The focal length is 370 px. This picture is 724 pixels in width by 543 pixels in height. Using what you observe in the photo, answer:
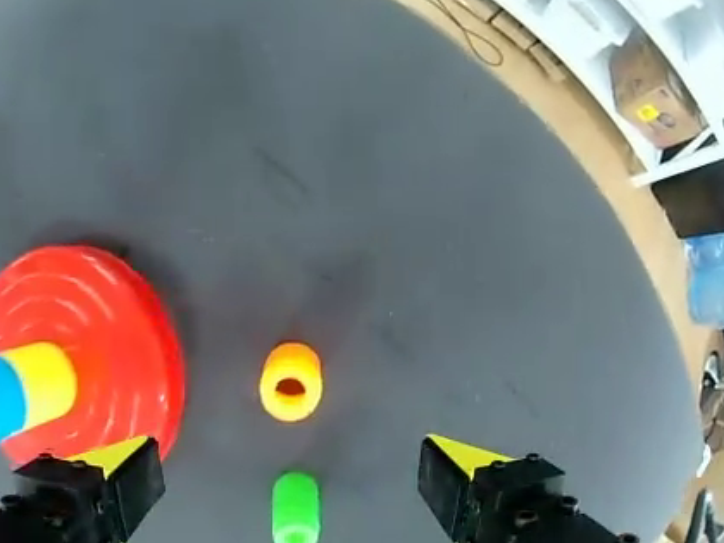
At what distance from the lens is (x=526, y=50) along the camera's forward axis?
42.45 inches

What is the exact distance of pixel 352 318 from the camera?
208mm

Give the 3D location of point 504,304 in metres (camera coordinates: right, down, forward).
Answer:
(0.093, 0.019, 0.224)

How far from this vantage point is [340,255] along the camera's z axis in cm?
21.0

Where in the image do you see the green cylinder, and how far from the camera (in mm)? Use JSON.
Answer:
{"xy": [295, 516], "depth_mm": 154}

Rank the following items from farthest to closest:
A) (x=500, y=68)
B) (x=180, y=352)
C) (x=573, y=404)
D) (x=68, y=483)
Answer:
(x=500, y=68) → (x=573, y=404) → (x=180, y=352) → (x=68, y=483)

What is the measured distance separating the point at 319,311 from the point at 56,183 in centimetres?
20.7

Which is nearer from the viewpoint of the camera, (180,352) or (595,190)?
(180,352)

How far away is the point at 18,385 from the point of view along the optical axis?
110mm

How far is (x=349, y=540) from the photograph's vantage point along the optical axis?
0.20m

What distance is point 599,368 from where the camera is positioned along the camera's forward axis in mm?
235

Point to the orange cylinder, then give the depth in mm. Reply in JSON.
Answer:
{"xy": [292, 381], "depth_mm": 159}

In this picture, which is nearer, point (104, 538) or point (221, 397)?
point (104, 538)

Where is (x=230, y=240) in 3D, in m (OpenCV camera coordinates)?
(-0.075, -0.019, 0.200)

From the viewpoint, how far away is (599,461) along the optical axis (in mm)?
232

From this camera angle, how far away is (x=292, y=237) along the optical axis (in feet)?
0.68

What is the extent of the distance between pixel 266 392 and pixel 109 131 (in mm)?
204

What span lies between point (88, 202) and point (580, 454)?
1.332 ft

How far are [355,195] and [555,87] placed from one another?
4.322 ft
